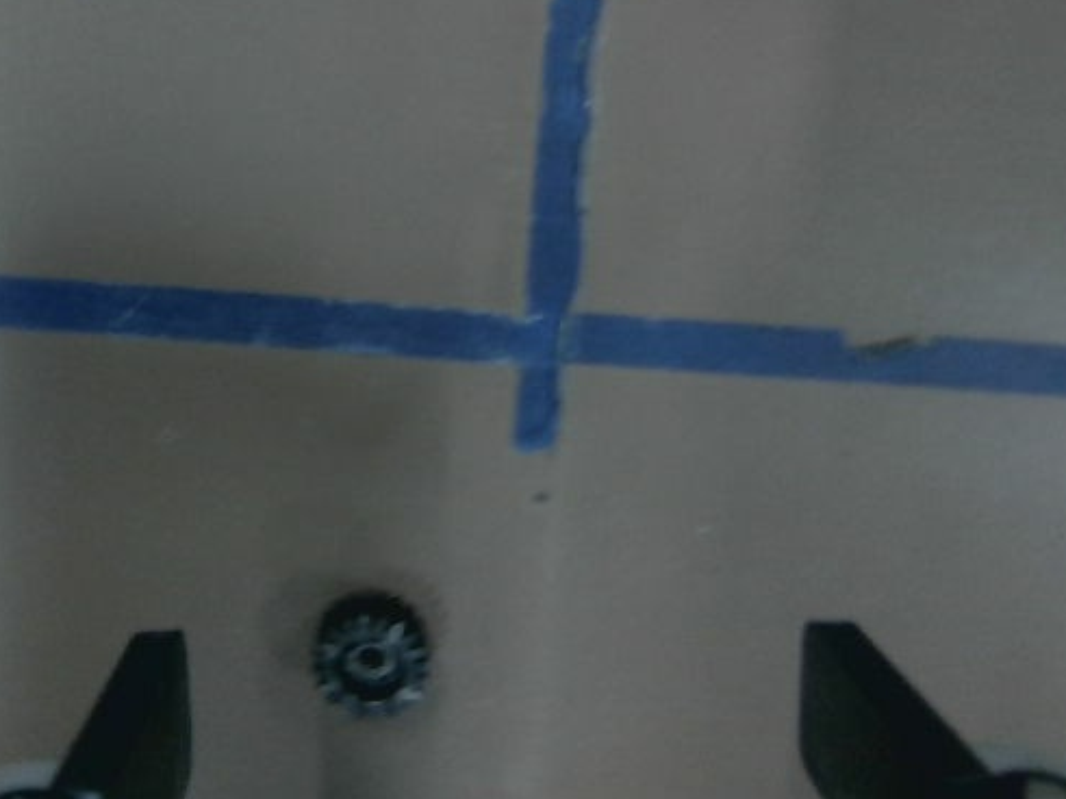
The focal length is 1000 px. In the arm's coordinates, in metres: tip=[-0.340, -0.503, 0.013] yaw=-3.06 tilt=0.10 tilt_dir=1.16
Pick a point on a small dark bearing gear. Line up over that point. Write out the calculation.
Small dark bearing gear: at (372, 639)
Spot straight below the gripper: (483, 572)
Gap right in the image ≈ -0.021 m
Gap up in the image ≈ -0.014 m
Image right, in the arm's axes = (cos(yaw), sin(yaw)) = (cos(-3.06), sin(-3.06)) = (-0.997, -0.082)
Image up, in the arm's axes = (-sin(yaw), cos(yaw)) = (0.082, -0.997)
Move = gap right · image right + gap up · image up = -0.021 · (-0.997, -0.082) + (-0.014) · (0.082, -0.997) = (0.020, 0.016) m
New position = tip + move = (-0.340, -0.503) + (0.020, 0.016) = (-0.320, -0.487) m
Distance to move = √(0.020² + 0.016²) = 0.026 m
Already lined up (within 0.02 m)? 0.026 ≥ 0.02, so no
